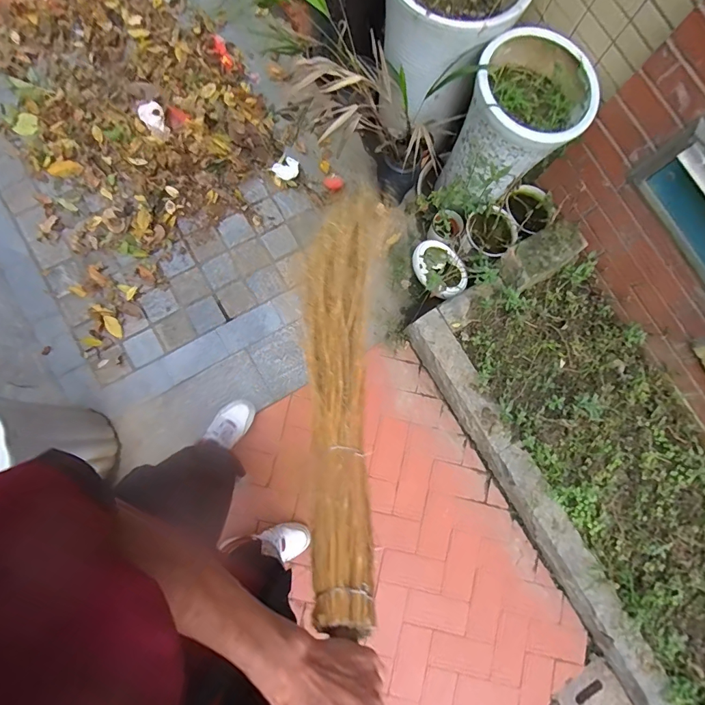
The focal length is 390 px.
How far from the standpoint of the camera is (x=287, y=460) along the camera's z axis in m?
1.24

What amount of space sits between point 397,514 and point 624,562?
0.65 m

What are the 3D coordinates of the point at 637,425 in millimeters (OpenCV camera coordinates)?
(876, 224, 1205)

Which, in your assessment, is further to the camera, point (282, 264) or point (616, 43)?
point (282, 264)

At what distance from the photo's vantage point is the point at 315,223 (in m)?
1.37

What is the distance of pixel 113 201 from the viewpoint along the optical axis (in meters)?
1.34

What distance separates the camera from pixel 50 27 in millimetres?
1459

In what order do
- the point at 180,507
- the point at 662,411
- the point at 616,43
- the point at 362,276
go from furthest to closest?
the point at 662,411, the point at 616,43, the point at 362,276, the point at 180,507

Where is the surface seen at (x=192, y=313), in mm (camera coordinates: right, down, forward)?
(-528, -129, 1293)

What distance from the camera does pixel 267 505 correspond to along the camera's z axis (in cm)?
120.3

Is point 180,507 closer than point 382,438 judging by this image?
Yes

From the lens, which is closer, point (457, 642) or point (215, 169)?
point (457, 642)

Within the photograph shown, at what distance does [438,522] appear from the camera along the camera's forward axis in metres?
1.24

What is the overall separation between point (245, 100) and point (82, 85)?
1.888 ft

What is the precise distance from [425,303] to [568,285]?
44.9 centimetres

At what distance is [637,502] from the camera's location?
1138mm

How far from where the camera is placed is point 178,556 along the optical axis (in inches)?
13.57

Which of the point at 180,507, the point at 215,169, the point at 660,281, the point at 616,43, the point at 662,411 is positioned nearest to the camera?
the point at 180,507

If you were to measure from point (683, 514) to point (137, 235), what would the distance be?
1.91 m

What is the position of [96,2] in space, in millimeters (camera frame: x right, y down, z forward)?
(-976, -1335, 1497)

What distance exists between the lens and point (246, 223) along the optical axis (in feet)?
4.43

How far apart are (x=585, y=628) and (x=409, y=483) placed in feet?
2.24

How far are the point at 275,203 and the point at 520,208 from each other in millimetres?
815
